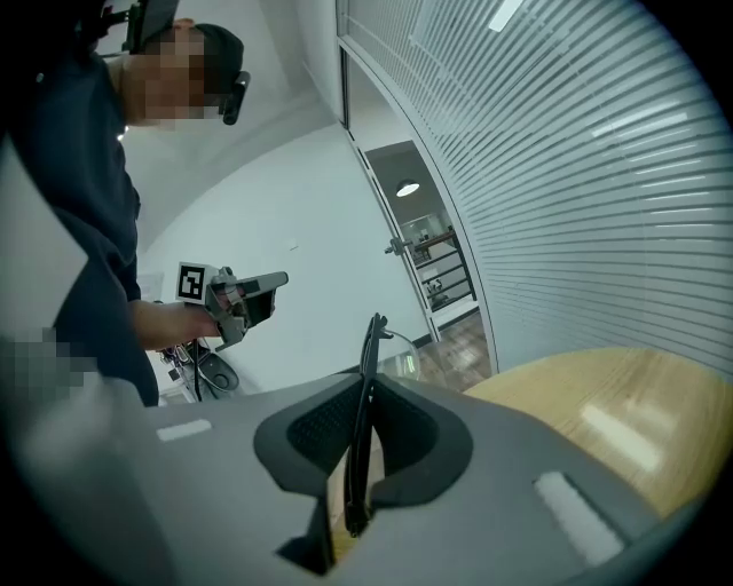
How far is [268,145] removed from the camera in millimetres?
1382

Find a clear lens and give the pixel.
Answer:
(404, 364)

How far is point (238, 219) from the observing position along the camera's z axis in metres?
1.421

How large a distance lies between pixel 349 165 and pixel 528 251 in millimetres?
1628

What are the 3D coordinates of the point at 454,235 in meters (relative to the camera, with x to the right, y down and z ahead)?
(0.961, -0.620, 1.813)

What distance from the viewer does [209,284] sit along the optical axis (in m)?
0.205

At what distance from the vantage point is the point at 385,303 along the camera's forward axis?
5.356ft

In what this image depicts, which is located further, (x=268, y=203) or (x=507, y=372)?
(x=268, y=203)

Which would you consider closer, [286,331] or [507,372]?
[507,372]

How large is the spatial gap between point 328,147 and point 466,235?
1.623m

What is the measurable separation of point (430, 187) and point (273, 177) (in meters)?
2.579

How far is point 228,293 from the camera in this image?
0.749ft

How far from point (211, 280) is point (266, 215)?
5.243ft

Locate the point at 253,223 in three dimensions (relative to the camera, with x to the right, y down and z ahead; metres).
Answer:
(-1.129, -0.641, 1.443)

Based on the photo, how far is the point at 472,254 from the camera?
61.5 cm

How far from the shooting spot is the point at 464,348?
4.507 ft

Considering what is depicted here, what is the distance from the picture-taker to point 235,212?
1408 mm
